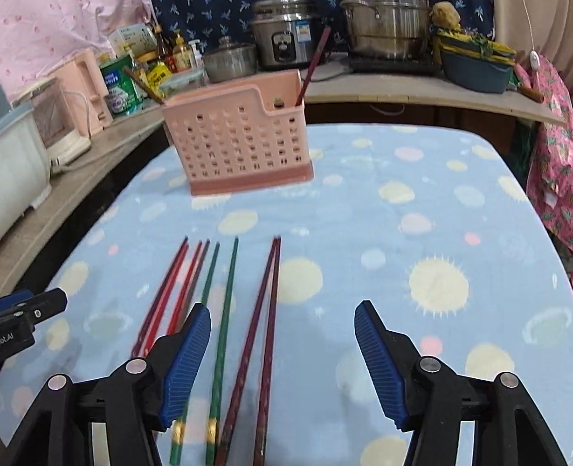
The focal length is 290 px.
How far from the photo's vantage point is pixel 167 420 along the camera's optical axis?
0.060 meters

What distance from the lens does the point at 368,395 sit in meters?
0.185

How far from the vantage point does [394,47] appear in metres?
0.662

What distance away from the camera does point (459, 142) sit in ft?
1.433

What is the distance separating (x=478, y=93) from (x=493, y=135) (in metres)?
0.159

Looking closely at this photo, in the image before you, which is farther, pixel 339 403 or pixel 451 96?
pixel 451 96

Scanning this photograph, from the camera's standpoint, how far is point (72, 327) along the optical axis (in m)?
0.267

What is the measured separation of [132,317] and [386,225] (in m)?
0.299

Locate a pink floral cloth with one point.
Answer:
(569, 166)

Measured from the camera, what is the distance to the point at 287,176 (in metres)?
0.403

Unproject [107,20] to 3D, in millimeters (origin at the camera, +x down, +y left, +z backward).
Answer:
(-846, 706, -741)

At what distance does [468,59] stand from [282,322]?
2.495ft

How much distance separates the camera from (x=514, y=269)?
232 mm

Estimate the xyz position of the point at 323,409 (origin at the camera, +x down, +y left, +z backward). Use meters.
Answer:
(0.129, -0.028, -0.183)

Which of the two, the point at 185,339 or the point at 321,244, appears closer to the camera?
the point at 185,339

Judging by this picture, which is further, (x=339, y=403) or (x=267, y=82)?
(x=267, y=82)

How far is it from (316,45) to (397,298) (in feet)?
2.936

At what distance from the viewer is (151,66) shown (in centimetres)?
88.1
